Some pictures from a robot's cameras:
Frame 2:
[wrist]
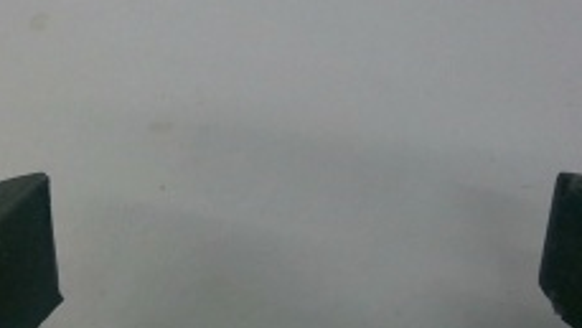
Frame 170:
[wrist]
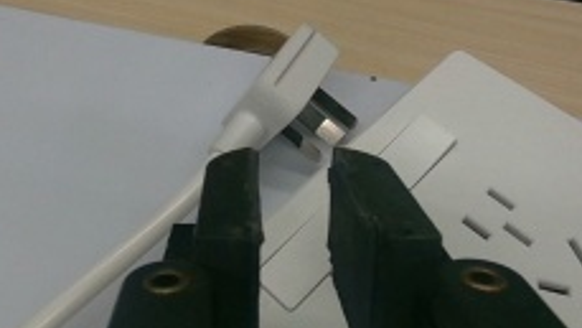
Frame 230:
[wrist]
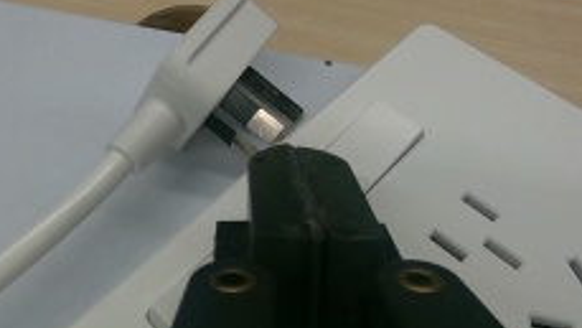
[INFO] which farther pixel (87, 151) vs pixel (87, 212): pixel (87, 151)
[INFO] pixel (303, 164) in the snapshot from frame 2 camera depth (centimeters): 13.5
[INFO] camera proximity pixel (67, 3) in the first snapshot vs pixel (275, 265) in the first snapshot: pixel (275, 265) in the first snapshot
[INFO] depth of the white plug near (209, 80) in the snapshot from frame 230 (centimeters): 12.7
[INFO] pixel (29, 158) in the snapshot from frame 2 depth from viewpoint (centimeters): 13.7
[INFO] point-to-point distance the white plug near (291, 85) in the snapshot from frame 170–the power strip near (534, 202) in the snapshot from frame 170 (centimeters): 7.5
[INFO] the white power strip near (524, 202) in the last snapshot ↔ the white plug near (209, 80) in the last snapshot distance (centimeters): 7.3
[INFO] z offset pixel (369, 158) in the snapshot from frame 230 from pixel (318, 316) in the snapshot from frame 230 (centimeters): 4.6
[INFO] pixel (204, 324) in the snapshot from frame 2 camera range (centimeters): 11.6
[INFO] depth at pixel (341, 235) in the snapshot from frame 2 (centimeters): 12.6
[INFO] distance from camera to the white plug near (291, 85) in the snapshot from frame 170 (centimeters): 16.6
